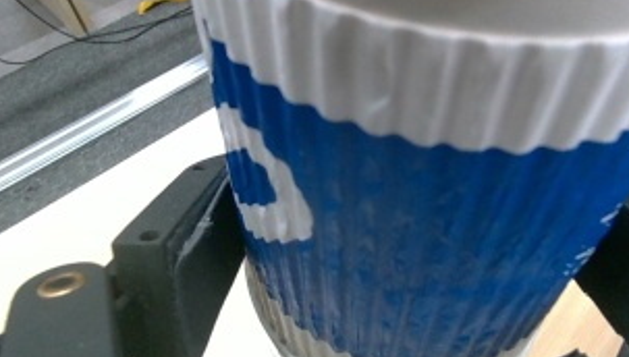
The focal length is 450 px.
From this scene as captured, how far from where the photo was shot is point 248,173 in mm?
63

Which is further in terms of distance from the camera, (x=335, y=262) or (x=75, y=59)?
(x=75, y=59)

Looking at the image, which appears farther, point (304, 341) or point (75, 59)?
point (75, 59)

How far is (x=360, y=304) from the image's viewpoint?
0.066 m

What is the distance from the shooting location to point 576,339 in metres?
0.386

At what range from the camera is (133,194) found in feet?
1.574

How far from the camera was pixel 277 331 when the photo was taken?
87mm

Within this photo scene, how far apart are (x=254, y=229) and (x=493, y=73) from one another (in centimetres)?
4.6

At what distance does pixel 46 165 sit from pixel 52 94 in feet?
0.850

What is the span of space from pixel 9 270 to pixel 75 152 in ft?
3.209

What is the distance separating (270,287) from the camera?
0.078m

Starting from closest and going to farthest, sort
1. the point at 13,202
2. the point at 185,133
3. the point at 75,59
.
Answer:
the point at 185,133, the point at 13,202, the point at 75,59

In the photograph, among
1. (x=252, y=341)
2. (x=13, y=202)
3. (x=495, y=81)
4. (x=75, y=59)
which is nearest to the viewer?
(x=495, y=81)

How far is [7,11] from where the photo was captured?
56.83 inches

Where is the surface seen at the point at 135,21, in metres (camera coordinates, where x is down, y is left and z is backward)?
(-0.551, 0.622, -1.610)

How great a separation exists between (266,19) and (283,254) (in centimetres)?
3.6

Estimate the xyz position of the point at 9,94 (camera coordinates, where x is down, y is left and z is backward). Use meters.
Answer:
(-0.255, 0.911, -1.425)

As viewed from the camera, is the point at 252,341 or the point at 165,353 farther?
the point at 252,341

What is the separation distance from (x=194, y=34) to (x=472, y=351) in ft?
5.445

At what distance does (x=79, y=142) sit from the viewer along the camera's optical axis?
1328 mm

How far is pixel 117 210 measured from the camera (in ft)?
1.540

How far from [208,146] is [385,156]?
48.1cm

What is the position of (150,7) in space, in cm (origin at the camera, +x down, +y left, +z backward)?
(-62.3, 59.1, -165.8)
